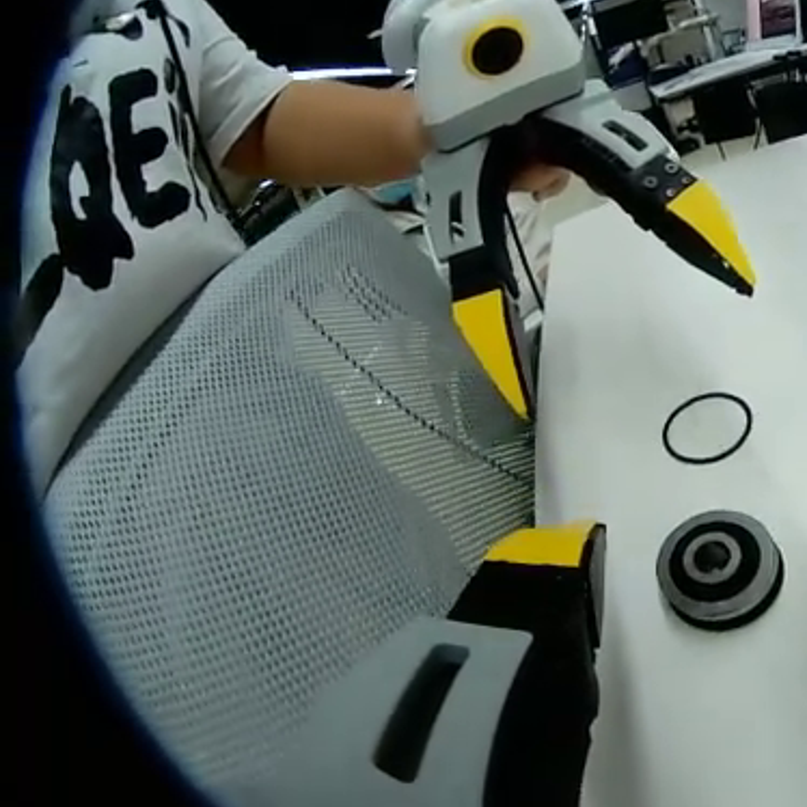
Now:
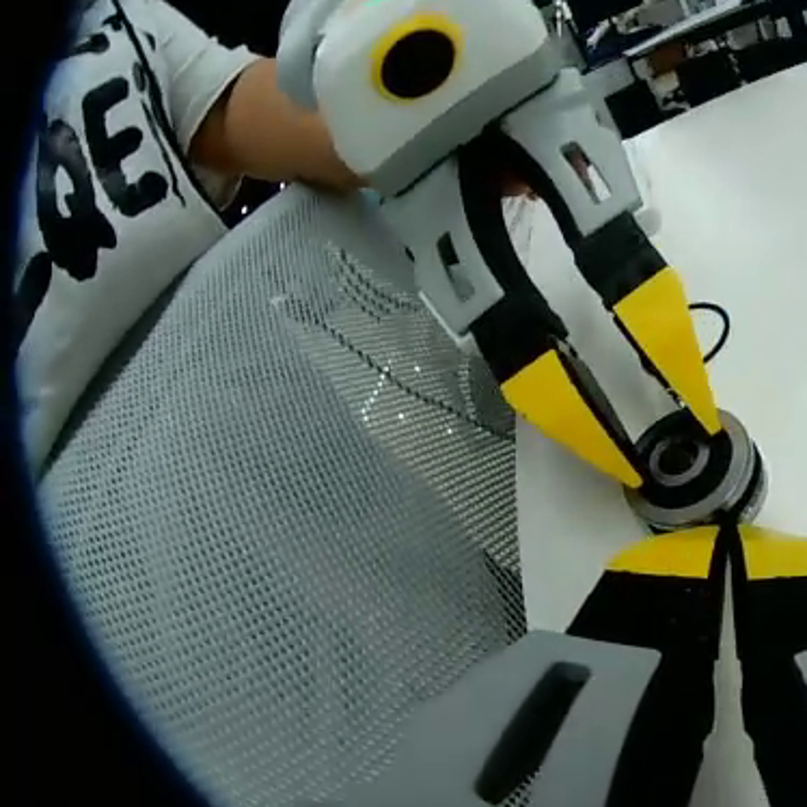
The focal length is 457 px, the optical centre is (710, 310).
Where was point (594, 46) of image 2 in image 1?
[616, 66]
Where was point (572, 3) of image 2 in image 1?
[599, 21]
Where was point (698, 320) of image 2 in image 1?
[723, 412]
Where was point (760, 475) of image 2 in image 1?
[780, 583]
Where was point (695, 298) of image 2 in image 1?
[722, 388]
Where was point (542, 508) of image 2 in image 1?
hidden
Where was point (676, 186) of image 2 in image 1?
hidden
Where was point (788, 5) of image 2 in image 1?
out of view
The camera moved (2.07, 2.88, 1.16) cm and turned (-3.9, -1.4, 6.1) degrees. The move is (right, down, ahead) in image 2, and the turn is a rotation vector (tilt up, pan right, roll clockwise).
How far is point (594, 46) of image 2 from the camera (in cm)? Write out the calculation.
Same point in image 1: (616, 66)
Lens distortion: too large to triangulate
Depth by eye ≈ 312.5 cm
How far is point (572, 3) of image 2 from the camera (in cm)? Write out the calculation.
Same point in image 1: (599, 21)
Lens distortion: too large to triangulate
Depth by eye ≈ 264.8 cm
